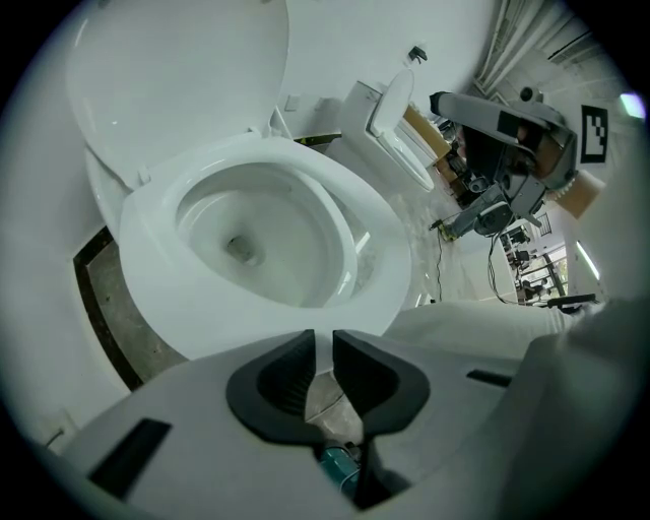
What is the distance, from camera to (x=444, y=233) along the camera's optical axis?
170.0 centimetres

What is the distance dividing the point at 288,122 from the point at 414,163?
2.754 ft

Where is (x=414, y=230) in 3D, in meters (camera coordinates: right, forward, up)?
(0.883, 1.347, 0.268)

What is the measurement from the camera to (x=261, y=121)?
261 millimetres

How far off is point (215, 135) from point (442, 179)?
4.954m

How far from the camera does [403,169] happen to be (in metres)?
0.705

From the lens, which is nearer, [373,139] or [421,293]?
[373,139]

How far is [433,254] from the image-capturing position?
1384mm

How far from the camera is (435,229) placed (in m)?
1.634

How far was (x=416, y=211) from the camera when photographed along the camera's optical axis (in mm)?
1519

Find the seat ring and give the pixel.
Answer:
(202, 296)

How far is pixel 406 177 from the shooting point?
0.728 metres

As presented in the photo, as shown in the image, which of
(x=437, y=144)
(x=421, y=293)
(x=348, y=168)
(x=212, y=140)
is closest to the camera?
(x=212, y=140)

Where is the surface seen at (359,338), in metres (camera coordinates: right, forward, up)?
(0.021, 0.085, -0.049)

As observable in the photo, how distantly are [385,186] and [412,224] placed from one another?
2.221 feet

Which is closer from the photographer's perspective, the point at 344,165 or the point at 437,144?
the point at 344,165

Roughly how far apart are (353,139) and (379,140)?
153 millimetres

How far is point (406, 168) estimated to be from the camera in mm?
694
